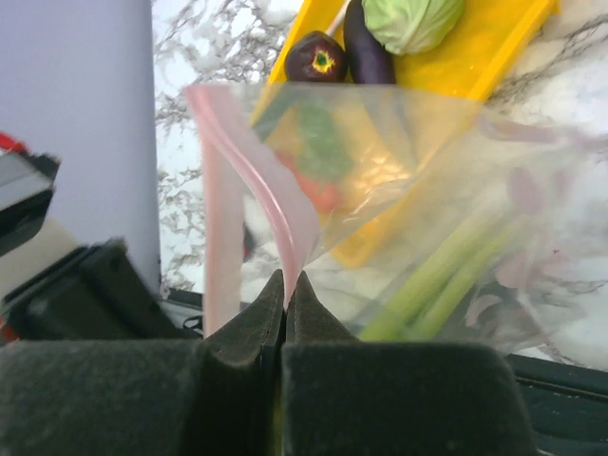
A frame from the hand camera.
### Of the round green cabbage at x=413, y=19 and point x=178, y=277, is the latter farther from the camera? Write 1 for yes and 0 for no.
1

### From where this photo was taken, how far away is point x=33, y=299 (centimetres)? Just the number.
16.7

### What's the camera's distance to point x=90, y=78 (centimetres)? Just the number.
71.3

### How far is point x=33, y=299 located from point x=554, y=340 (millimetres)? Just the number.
414

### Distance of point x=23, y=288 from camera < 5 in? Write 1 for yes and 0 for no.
0

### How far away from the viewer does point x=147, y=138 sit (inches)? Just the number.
31.7

